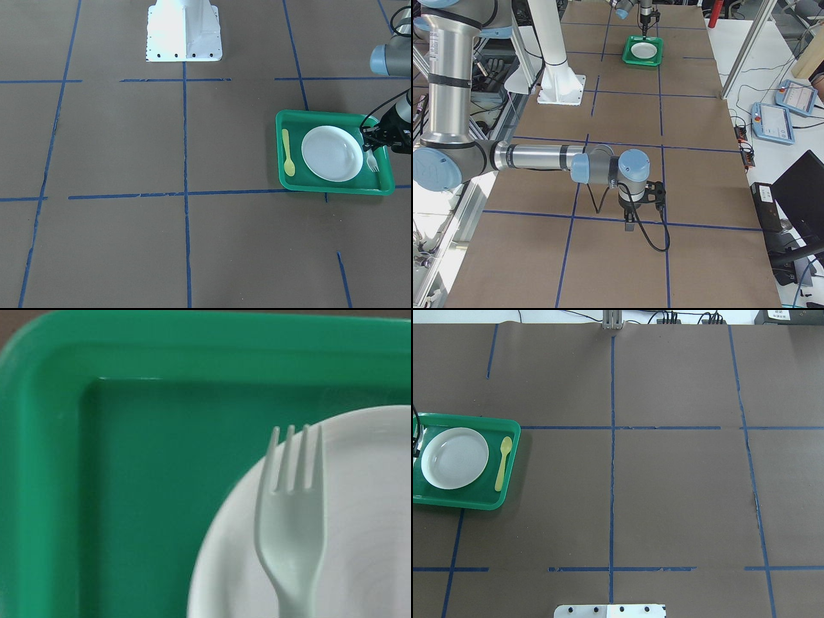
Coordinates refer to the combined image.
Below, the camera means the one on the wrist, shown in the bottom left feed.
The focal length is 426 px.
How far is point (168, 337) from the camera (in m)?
0.169
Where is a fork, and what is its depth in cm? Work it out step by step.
Pixel: (290, 538)
Endpoints: (254, 531), (326, 531)
Size in the image = 326 − 254 = 72 px
Physical size ≈ 2.5 cm
Depth = focal length × physical size ÷ size in the image = 426 × 2.5 ÷ 72 = 14.8 cm
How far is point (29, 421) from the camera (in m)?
0.164
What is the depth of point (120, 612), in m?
0.193
